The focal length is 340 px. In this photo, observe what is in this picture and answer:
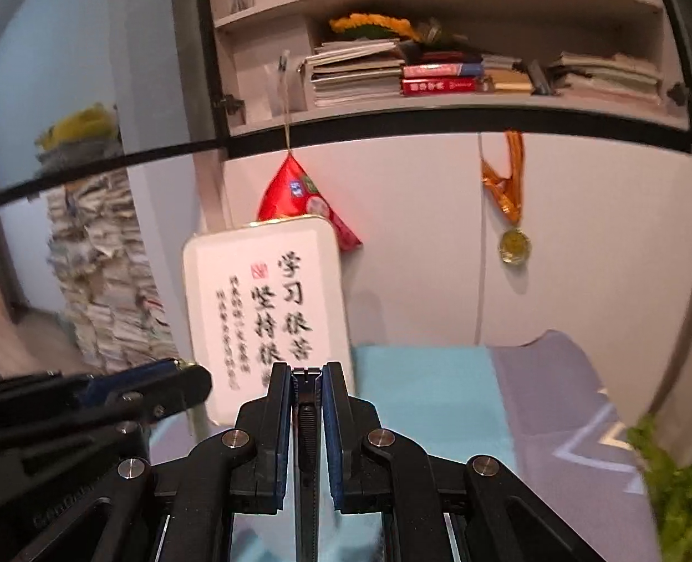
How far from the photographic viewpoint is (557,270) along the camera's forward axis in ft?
1.829

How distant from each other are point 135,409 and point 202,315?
12.02 inches

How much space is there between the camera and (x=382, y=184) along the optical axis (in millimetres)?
596

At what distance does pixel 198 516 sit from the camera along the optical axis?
0.166 feet

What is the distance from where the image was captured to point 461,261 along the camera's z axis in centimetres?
61.2

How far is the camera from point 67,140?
371mm

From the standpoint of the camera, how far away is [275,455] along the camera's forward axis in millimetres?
75

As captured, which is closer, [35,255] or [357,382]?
[357,382]

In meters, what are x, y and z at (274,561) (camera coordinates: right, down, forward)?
(-0.053, 0.244, 0.217)

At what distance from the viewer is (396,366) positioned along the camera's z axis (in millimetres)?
471

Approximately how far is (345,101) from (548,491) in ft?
2.275

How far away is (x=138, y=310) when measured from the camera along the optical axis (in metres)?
1.014

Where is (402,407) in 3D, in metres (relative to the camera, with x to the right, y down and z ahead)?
(0.072, 0.153, 0.393)

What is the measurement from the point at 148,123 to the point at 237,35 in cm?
31.3

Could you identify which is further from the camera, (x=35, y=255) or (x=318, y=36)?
(x=35, y=255)

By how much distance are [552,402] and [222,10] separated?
95.7 centimetres

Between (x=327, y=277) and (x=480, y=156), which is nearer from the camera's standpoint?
(x=327, y=277)

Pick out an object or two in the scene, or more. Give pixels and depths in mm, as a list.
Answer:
- dark utility knife [306, 460]: 105 mm
